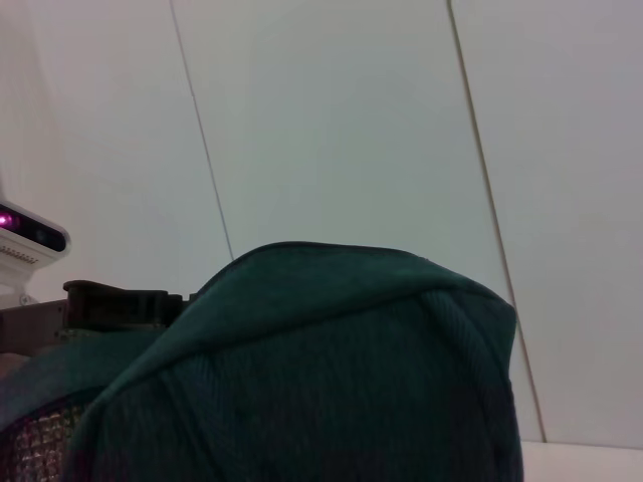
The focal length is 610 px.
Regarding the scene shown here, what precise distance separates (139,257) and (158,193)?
11.9 cm

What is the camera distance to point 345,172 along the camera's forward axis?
0.619 meters

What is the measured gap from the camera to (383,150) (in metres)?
0.584

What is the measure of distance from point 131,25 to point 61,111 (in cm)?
24.8

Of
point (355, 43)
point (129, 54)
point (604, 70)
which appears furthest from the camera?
point (129, 54)

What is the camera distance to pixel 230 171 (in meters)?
0.734

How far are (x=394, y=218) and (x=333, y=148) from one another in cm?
10.0

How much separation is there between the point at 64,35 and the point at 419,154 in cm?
64.3

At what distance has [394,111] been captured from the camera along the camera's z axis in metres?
0.568

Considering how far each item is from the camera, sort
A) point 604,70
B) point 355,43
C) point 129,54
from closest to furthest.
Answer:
point 604,70, point 355,43, point 129,54

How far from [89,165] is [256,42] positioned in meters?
0.418

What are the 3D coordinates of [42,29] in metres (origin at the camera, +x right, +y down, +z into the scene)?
(-0.448, -0.335, 0.963)

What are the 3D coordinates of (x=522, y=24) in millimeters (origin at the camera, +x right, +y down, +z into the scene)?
(152, -171, 479)

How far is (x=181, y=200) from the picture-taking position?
810mm

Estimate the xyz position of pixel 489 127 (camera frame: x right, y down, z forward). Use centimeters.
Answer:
(13.5, -9.7, 51.2)

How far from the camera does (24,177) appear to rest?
44.25 inches

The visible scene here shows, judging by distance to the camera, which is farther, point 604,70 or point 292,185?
point 292,185

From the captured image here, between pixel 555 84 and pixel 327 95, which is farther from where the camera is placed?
pixel 327 95

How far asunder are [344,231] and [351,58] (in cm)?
17.2

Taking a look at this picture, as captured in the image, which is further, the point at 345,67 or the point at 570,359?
the point at 345,67

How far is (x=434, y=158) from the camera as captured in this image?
55.0 cm

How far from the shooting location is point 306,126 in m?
0.641

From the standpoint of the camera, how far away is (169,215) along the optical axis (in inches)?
32.85
